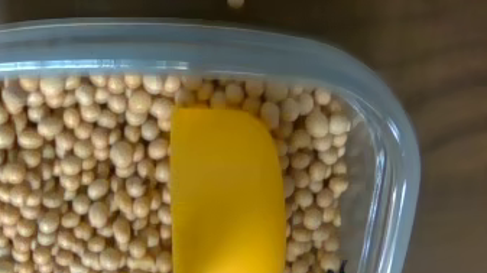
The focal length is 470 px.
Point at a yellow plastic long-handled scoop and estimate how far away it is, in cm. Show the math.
Location: (226, 175)
Endpoints: (174, 265), (282, 265)
Size in the image = 282 - 174 = 108 px
Physical size ≈ 3.2 cm
Distance = focal length × physical size / size in the image = 470 × 3.2 / 108 = 13.9 cm
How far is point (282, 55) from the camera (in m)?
0.121
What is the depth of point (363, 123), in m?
0.136
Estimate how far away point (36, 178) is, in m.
0.147
